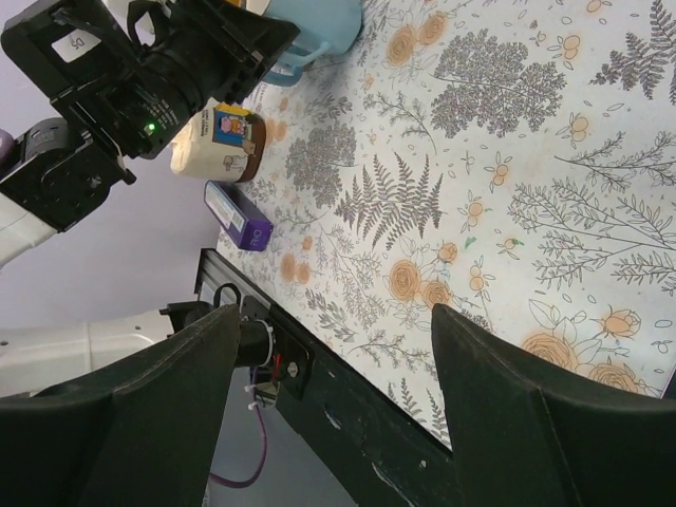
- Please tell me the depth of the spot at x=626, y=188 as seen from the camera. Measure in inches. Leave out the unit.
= 10.0
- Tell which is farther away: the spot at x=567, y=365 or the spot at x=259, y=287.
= spot at x=259, y=287
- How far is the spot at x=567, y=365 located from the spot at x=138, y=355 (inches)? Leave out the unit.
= 10.8
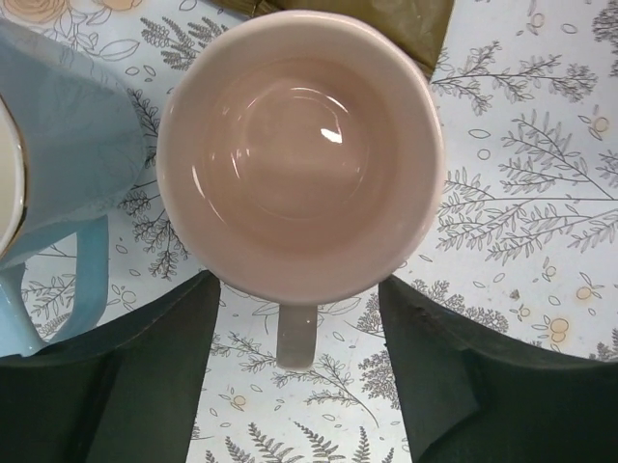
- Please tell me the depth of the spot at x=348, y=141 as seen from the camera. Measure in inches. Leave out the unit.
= 7.3
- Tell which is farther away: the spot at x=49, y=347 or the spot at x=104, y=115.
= spot at x=104, y=115
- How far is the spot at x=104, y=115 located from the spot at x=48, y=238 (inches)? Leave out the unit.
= 2.0
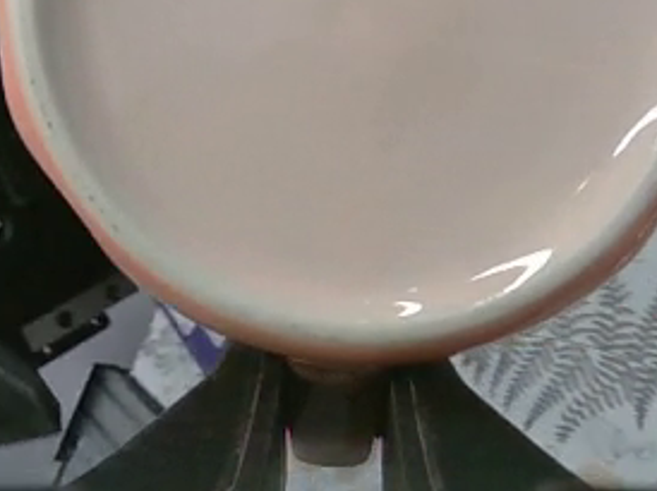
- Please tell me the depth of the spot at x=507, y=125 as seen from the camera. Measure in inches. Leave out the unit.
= 3.6
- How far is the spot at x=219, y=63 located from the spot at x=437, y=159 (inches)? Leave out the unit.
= 0.9
